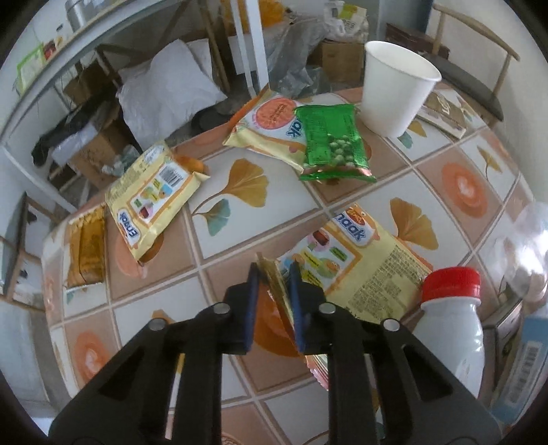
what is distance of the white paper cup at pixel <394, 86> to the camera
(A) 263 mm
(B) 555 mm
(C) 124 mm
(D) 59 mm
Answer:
C
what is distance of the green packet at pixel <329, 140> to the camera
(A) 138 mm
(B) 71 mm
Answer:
A
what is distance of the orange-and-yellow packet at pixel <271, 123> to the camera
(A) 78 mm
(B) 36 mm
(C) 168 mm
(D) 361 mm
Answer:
C
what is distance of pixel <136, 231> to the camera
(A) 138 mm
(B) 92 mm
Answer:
A
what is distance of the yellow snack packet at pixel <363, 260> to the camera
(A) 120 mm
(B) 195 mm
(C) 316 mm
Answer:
A
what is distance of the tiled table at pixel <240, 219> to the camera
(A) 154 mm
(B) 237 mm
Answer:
A
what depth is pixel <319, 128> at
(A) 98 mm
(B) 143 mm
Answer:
B
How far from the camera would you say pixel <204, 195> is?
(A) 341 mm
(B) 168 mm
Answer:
B
